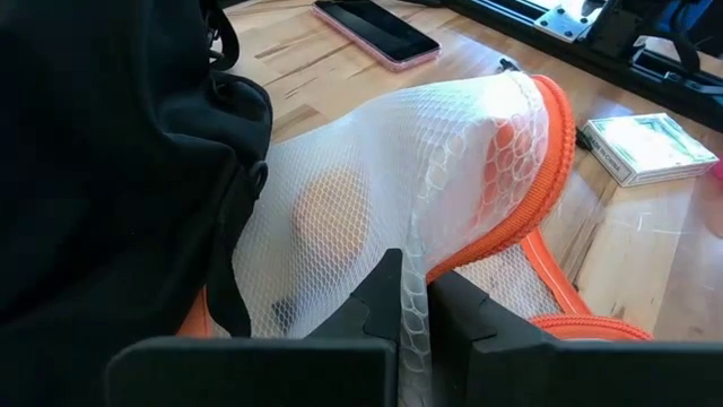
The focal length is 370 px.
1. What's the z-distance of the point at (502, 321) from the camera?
6.4 cm
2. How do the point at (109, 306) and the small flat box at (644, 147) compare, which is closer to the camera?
the point at (109, 306)
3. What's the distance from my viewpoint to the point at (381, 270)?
8.9 cm
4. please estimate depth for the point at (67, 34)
13.7 cm
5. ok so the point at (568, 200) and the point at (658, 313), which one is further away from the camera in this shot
the point at (568, 200)
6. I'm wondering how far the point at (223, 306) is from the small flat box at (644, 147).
35.7 cm
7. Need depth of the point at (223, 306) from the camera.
17.4 cm
